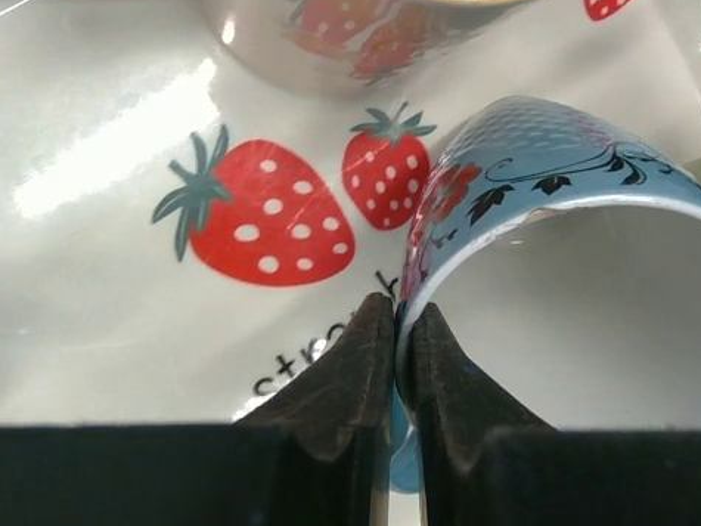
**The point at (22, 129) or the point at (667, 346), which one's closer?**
point at (667, 346)

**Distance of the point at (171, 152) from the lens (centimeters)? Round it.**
20

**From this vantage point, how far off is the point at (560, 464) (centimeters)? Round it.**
3

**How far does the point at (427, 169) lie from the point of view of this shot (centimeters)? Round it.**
22

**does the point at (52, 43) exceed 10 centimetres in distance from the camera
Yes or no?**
Yes.

